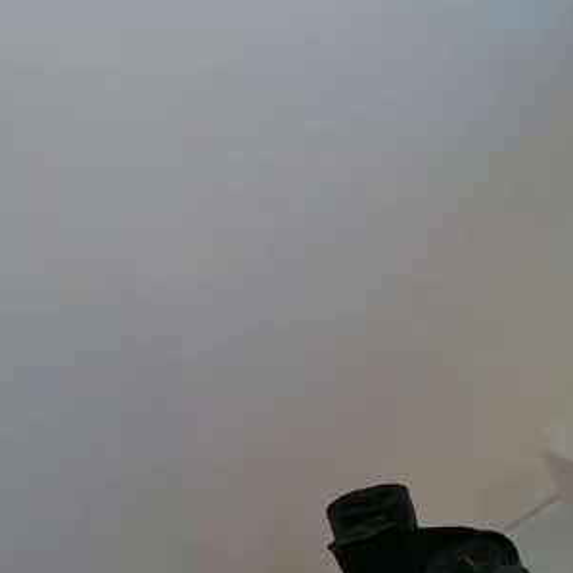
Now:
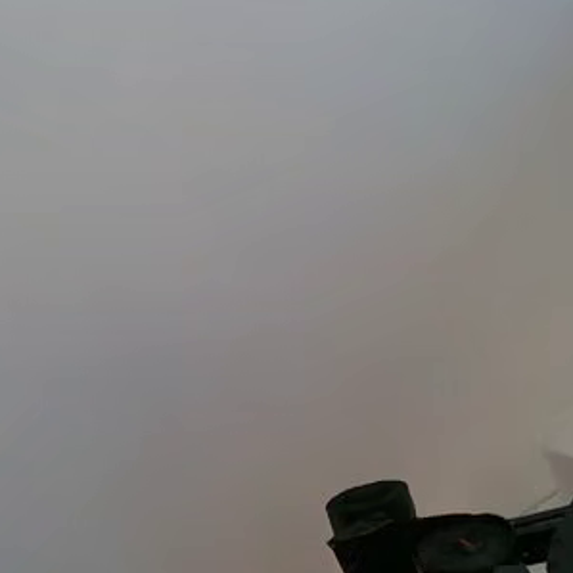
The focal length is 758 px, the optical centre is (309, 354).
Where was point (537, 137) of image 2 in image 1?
[536, 140]
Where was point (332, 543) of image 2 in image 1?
[333, 547]
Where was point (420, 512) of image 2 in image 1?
[420, 519]
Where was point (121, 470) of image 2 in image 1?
[122, 473]
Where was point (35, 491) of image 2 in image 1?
[36, 495]
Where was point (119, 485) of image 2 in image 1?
[120, 489]
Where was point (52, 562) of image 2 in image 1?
[53, 565]
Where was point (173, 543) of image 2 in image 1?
[174, 546]
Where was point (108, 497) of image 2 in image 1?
[109, 500]
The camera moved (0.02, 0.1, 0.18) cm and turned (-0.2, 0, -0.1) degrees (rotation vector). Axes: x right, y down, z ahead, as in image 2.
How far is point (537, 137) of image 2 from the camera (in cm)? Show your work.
In image 1: (536, 140)
Lens distortion: small
Corrected for the turn = (536, 140) rotated by (0.2, 0, 0.1) degrees = (537, 138)
Shift in y = 138 − 137 = 1 px, too small to triangulate
Estimated depth ≈ 61.1 cm
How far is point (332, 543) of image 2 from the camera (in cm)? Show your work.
In image 1: (333, 547)
Lens distortion: small
Corrected for the turn = (333, 547) rotated by (0.2, 0, 0.1) degrees = (333, 544)
Shift in x = 333 − 332 = 1 px, too small to triangulate
Estimated depth ≈ 39.7 cm
